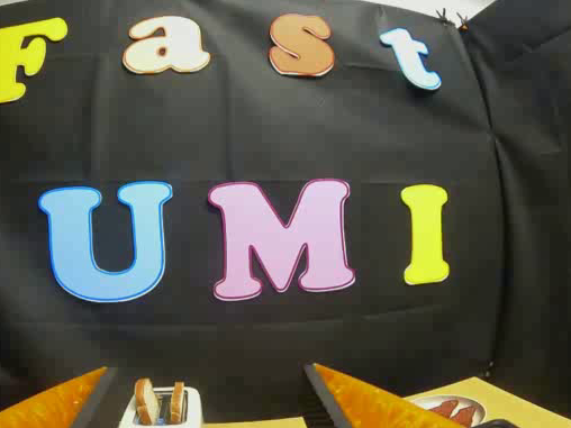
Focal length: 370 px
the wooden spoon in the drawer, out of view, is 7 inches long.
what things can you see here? there's a toaster with bread in it, a plate with some brownish-red food, colorful letters on a black cloth, and two orange gripper fingers.
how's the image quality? fairly clear and well lit, a bit grainy
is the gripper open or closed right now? it's open, with a wide gap between the fingers.
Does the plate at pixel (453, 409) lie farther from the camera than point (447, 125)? No
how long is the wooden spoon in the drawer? 7 inches
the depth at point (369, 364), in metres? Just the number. 0.849
